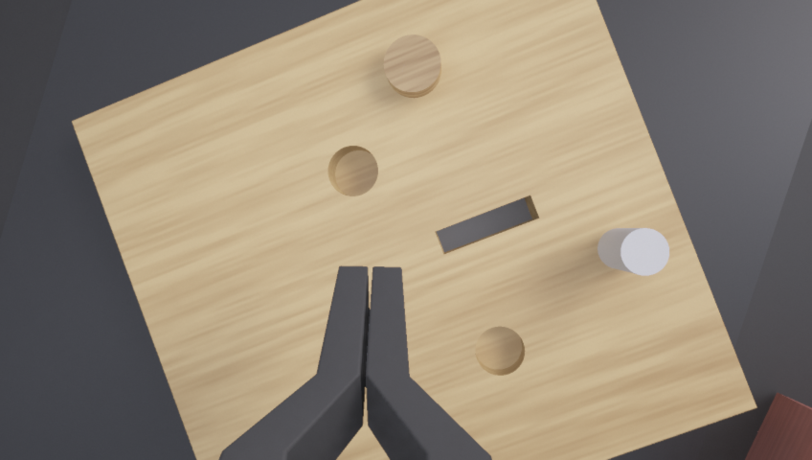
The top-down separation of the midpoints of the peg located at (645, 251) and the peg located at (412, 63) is 9.5 centimeters.
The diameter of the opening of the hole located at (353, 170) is 1.8 centimeters.
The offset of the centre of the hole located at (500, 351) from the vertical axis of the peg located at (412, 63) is 10.4 centimeters.
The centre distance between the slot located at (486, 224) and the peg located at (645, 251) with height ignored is 4.6 centimeters.
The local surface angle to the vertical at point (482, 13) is 90°.
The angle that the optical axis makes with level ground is 86°.
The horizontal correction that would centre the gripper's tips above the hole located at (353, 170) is 4.1 centimeters.
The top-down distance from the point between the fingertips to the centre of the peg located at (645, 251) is 7.9 centimeters.
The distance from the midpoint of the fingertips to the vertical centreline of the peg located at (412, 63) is 7.4 centimeters.
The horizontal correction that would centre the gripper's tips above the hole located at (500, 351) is 4.6 centimeters.
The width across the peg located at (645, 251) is 1.4 centimeters.
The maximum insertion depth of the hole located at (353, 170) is 1.3 centimeters.
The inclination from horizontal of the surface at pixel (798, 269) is 0°.
